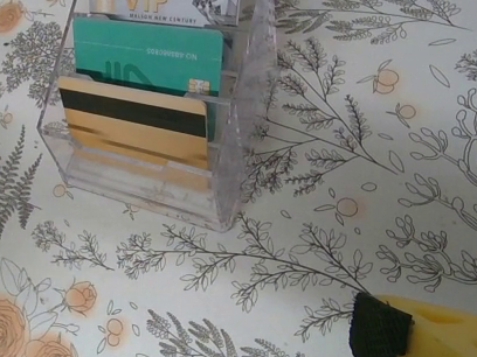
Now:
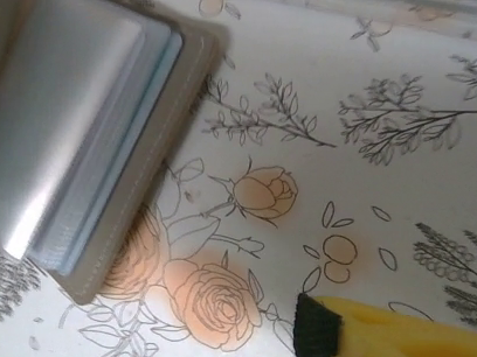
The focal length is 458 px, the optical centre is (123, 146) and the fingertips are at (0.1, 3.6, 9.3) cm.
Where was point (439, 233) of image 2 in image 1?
[157, 314]
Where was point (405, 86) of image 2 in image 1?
[144, 238]
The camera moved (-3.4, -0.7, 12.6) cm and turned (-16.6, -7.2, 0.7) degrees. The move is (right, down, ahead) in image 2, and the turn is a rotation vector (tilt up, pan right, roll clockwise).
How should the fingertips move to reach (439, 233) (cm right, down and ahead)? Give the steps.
In image 1: (157, 314)
Lens distortion: small
Corrected for the turn = (157, 314) rotated by (16.6, 7.2, -0.7) degrees = (213, 175)
Parallax in x = 213 − 439 = -226 px
Pixels from centre = 213 − 123 = 90 px
Depth = (focal length × move right − pixels from centre × move ahead) ÷ parallax = (458 × (-3.4) − 90 × 12.6) ÷ (-226) = (-1557.2 − 1134) ÷ (-226) = -2691.2 ÷ (-226) = 11.9 cm
Right of the camera = (x − centre x) × depth ÷ focal length = (439 − 123) × 11.9 ÷ 458 = 8.2 cm
Down from the camera = (y − centre y) × depth ÷ focal length = (233 − 146) × 11.9 ÷ 458 = 2.3 cm
From the fingertips = (right, down, depth) − fingertips = (8.2, 2.3, 11.9) − (0.1, 3.6, 9.3) = (8.1, -1.3, 2.6) cm
Would closing now pinch that exact spot? no
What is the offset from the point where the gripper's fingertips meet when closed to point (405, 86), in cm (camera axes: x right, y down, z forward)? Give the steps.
In image 1: (144, 238)
Lens distortion: small
Corrected for the turn = (144, 238) rotated by (16.6, 7.2, -0.7) degrees = (202, 104)
Parallax in x = 202 − 405 = -203 px
Pixels from centre = 202 − 123 = 79 px
Depth = (focal length × move right − pixels from centre × move ahead) ÷ parallax = (458 × (-3.4) − 79 × 12.6) ÷ (-203) = (-1557.2 − 995.4) ÷ (-203) = -2552.6 ÷ (-203) = 12.6 cm
Right of the camera = (x − centre x) × depth ÷ focal length = (405 − 123) × 12.6 ÷ 458 = 7.8 cm
Down from the camera = (y − centre y) × depth ÷ focal length = (86 − 146) × 12.6 ÷ 458 = -1.7 cm
From the fingertips = (right, down, depth) − fingertips = (7.8, -1.7, 12.6) − (0.1, 3.6, 9.3) = (7.7, -5.3, 3.3) cm
Would closing now pinch that exact spot? no
